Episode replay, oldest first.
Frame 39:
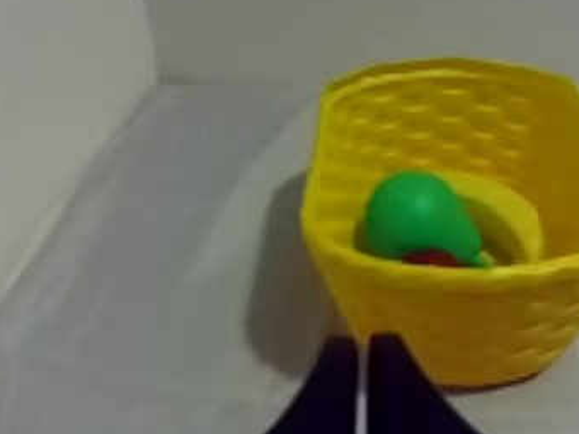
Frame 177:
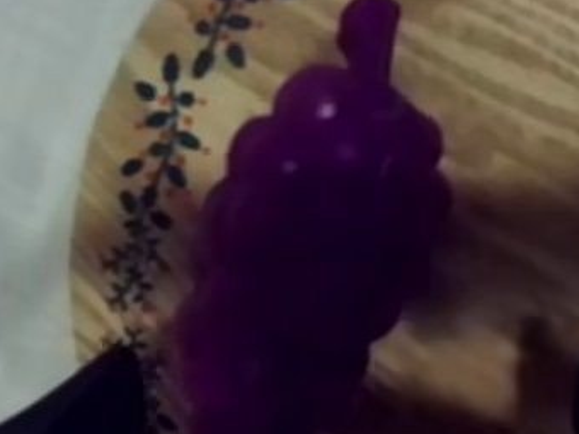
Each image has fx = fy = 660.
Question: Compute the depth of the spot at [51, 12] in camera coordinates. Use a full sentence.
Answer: From the viewpoint of this photo, the spot at [51, 12] is 222 millimetres away.

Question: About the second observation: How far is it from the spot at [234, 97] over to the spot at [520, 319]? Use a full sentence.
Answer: Going straight from the spot at [234, 97] to the spot at [520, 319] covers 109 millimetres.

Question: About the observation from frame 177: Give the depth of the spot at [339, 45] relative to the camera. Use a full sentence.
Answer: Relative to the camera, the spot at [339, 45] sits at a depth of 186 millimetres.

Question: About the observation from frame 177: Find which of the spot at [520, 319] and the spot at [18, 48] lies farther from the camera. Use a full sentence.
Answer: Depth comparison of the spot at [520, 319] and the spot at [18, 48]: the farther is the spot at [18, 48].

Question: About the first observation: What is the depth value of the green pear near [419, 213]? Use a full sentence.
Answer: The photo places the green pear near [419, 213] at a depth of 428 millimetres.

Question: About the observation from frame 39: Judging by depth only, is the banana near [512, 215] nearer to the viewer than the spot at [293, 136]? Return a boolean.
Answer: true

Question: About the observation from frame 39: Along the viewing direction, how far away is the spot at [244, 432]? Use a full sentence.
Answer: Looking through the camera, the spot at [244, 432] is about 377 millimetres away.

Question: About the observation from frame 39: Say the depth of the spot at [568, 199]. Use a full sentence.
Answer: By my estimate, the spot at [568, 199] is 427 millimetres from the camera.

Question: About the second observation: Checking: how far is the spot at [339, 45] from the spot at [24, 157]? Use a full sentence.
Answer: The spot at [339, 45] and the spot at [24, 157] sit about 125 millimetres from each other.

